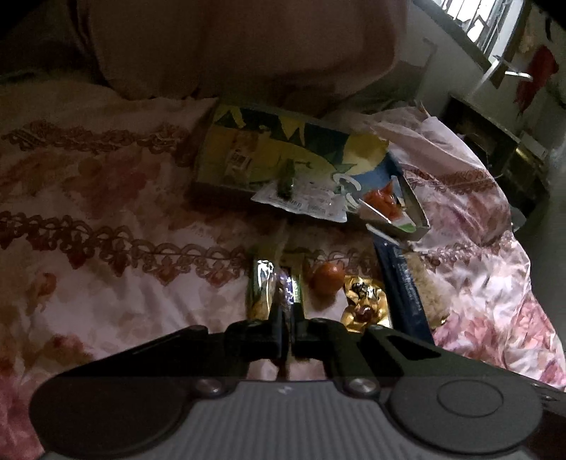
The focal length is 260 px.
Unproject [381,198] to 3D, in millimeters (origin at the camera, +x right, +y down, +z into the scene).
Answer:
(132, -65, 343)

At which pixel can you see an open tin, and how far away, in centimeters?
(283, 152), 41.4 centimeters

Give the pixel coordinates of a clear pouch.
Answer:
(304, 198)

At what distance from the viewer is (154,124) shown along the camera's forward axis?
0.31 m

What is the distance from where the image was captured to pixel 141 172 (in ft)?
0.86

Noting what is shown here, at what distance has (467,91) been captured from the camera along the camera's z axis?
80.8 cm

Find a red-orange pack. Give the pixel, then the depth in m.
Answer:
(384, 200), 0.342 m

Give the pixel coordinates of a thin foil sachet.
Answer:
[285, 287]

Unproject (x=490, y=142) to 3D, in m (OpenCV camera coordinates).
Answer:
(0.788, -0.397, 0.721)

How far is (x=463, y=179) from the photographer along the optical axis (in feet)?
1.66

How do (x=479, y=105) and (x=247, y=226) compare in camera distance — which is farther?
(x=479, y=105)

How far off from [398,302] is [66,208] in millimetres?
315

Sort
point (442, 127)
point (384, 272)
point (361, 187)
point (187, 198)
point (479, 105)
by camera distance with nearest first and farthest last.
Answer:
point (384, 272), point (187, 198), point (361, 187), point (442, 127), point (479, 105)

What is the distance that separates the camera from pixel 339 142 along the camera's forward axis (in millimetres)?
496

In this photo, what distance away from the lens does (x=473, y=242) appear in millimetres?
462

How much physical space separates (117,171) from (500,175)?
3.652 feet

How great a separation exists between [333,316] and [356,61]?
609 mm

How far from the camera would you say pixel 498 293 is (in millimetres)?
394

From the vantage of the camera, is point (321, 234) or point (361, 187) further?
point (361, 187)

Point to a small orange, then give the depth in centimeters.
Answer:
[327, 280], 25.9 centimeters

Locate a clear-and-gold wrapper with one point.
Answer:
(260,290)

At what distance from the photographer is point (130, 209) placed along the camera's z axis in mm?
232

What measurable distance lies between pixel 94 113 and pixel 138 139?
0.14 metres
